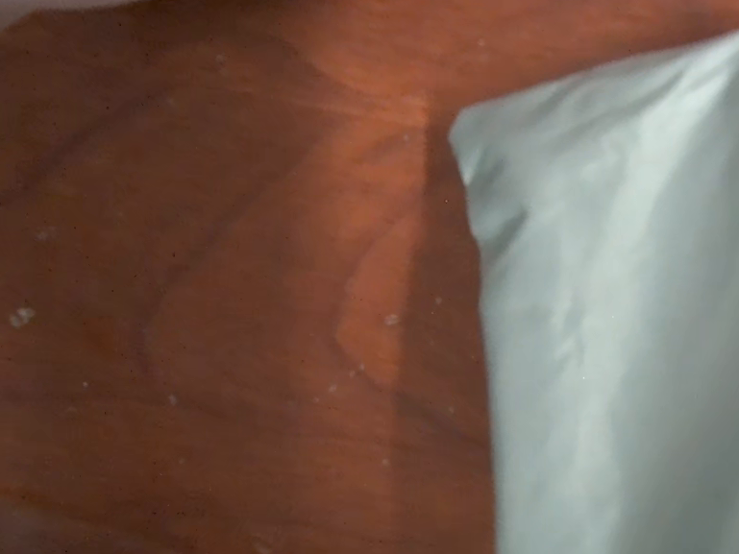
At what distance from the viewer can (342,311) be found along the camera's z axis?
0.117 m

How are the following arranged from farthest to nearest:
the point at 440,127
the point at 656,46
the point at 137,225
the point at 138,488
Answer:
the point at 138,488
the point at 137,225
the point at 440,127
the point at 656,46

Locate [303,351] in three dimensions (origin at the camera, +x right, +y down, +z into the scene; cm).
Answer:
(-1.0, 1.3, 12.3)

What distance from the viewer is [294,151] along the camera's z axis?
0.111 m

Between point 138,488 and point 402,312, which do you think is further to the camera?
point 138,488

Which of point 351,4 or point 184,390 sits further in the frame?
point 184,390

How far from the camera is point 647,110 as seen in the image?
0.074 meters

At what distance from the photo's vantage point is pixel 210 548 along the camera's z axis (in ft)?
0.485

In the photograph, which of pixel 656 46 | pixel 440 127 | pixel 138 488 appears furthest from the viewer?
pixel 138 488

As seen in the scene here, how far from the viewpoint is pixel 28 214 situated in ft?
0.462

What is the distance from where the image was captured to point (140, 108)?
4.80 inches

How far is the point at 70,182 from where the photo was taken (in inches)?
5.28

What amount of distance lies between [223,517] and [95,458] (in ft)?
0.098

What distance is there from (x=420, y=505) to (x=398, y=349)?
29mm

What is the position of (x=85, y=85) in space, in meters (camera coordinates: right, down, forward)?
(-0.044, -0.029, 0.126)

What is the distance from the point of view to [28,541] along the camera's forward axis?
173mm

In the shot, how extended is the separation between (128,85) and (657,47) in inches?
3.36

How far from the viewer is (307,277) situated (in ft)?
0.387

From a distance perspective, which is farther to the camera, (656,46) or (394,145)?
(394,145)

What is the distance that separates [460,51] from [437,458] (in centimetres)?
6.6

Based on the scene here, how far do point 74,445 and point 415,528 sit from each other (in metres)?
0.075

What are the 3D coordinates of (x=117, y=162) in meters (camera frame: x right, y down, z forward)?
(-0.040, -0.018, 0.128)
